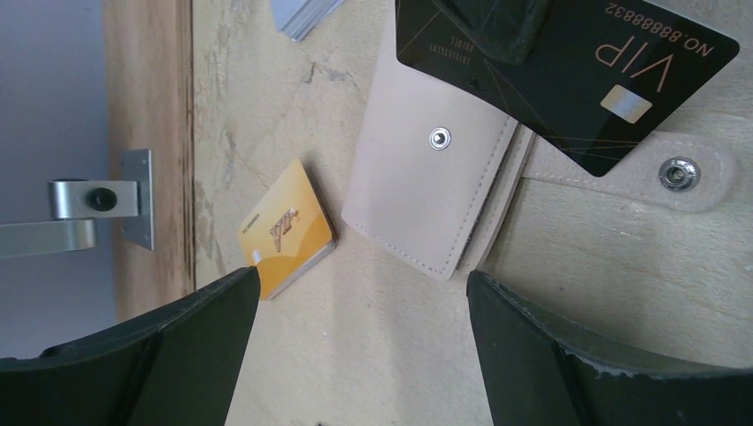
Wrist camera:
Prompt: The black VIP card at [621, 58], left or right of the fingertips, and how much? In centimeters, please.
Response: My estimate is 6.8 centimeters to the right.

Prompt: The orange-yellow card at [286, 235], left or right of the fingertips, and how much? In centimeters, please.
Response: My estimate is 5.0 centimeters to the left.

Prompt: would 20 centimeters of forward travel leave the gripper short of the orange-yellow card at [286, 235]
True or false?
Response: false

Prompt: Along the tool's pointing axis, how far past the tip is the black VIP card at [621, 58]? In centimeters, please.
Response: Around 1.2 centimeters to go.

